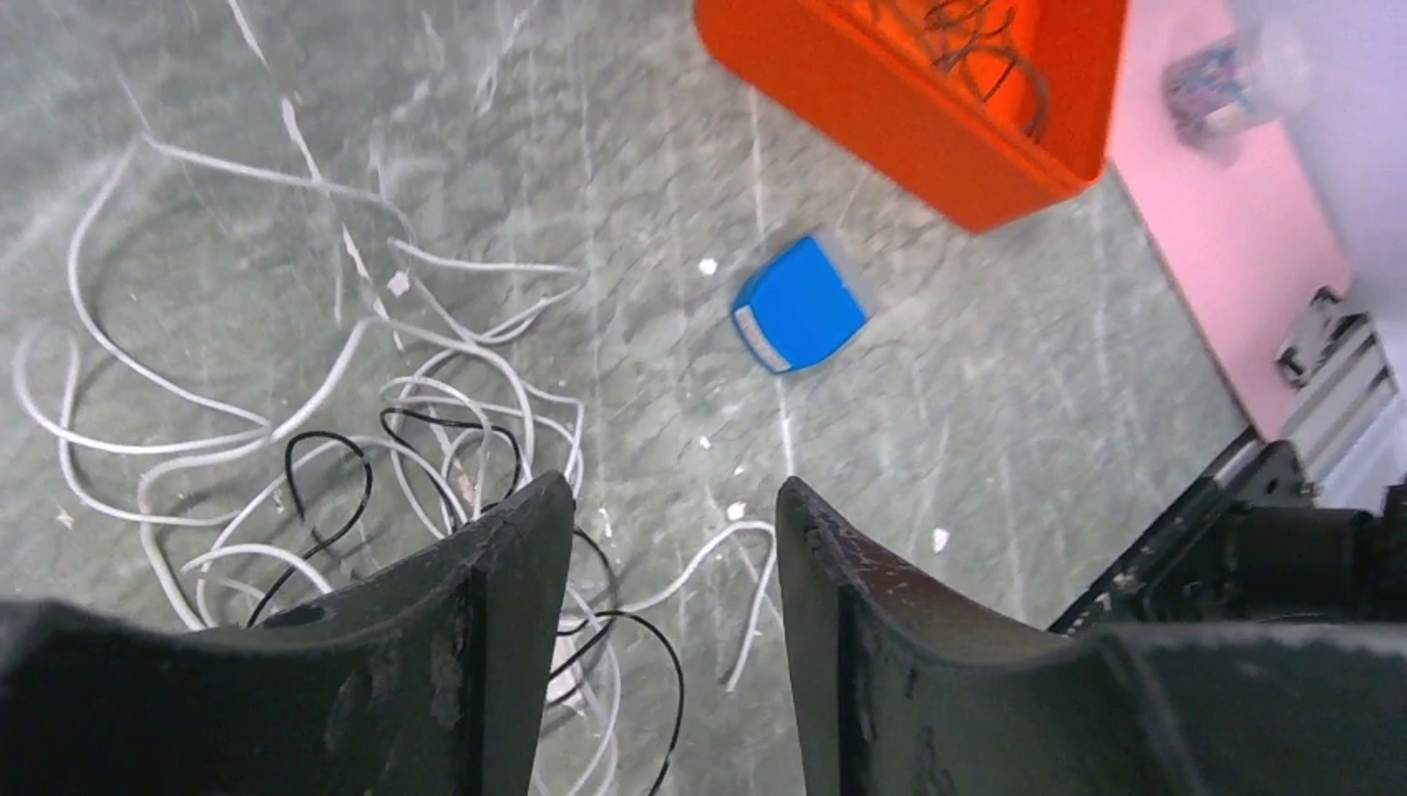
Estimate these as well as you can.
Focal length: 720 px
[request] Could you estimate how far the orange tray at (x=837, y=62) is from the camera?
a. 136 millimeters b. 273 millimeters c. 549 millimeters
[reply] b.
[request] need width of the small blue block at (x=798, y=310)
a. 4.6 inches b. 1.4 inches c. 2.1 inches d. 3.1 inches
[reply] c.
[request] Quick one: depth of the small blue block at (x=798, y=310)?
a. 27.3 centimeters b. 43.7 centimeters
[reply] a.
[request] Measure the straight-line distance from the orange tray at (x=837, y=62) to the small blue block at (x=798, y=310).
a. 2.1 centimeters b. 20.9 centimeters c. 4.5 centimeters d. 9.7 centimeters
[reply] d.
